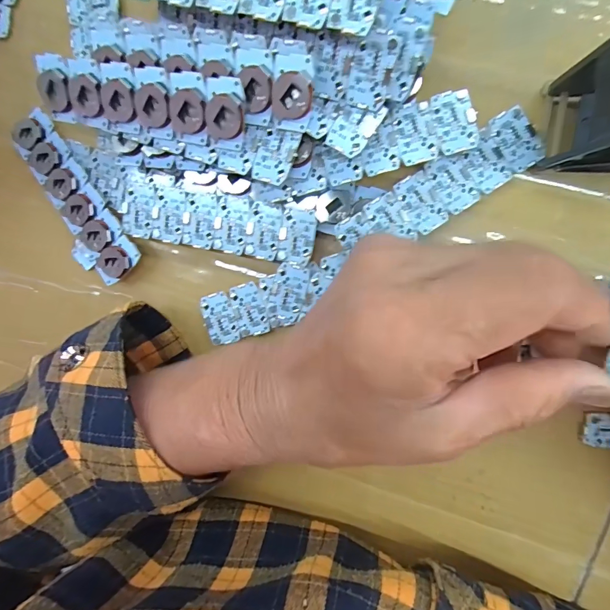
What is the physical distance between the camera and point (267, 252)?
0.203m

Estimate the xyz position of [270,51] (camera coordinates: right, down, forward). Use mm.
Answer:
(-15, -108, 160)

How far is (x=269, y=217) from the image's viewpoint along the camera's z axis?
200 millimetres

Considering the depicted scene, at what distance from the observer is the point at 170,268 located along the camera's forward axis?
0.222 meters

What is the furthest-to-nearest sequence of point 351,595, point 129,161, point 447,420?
1. point 129,161
2. point 351,595
3. point 447,420

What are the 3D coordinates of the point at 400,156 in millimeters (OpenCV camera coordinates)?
(46, -72, 182)

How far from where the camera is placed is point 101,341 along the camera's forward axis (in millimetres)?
175

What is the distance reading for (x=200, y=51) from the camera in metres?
0.167

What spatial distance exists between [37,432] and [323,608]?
0.474 feet

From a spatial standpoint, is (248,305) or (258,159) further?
(248,305)

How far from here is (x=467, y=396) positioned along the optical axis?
12.4 cm

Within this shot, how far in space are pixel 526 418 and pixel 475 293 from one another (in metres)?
0.054

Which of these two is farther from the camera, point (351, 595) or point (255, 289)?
point (255, 289)

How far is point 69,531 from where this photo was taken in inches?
6.90

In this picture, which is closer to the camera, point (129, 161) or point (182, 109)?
point (182, 109)

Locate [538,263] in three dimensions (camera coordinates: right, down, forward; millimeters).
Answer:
(63, -11, 102)

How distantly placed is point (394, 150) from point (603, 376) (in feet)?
0.416

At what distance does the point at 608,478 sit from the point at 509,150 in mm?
178

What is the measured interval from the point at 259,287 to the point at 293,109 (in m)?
0.092

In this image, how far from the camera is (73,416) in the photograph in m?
0.164

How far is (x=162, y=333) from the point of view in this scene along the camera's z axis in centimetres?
22.1

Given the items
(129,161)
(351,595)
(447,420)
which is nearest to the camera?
(447,420)

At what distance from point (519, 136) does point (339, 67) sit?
0.095 meters
